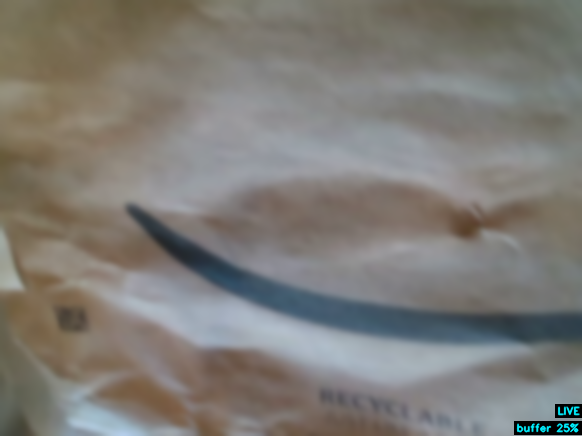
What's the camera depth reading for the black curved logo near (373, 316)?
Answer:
32.0 centimeters
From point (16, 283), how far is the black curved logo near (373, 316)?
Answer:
20.0 centimeters
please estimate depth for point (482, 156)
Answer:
24.9 centimeters
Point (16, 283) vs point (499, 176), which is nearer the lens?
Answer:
Point (499, 176)
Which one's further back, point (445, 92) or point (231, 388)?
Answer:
Point (231, 388)
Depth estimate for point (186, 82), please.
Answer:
25.9 centimeters
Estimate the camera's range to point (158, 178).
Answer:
29.9 centimeters
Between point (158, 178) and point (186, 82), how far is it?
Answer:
5.6 centimeters
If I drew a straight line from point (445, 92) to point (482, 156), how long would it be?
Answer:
3.0 centimeters
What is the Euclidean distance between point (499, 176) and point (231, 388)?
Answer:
21.2 centimeters
